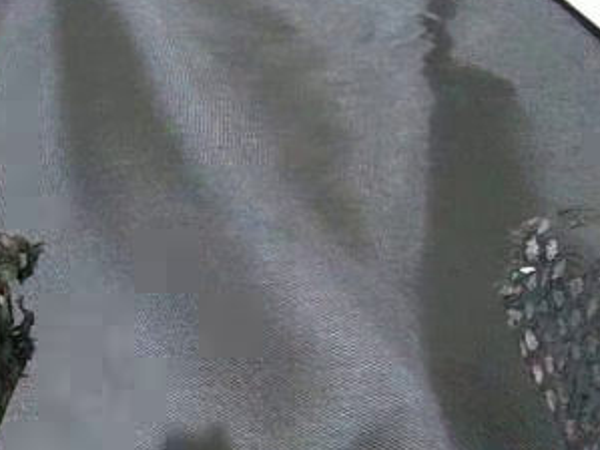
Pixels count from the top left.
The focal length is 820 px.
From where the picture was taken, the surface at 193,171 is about 7 in away.
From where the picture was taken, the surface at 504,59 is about 7 in away.
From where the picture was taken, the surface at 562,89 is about 6 in away.
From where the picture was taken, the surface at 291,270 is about 6 in away.
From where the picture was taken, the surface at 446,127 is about 7 in away.
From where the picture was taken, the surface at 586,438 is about 3 in away.
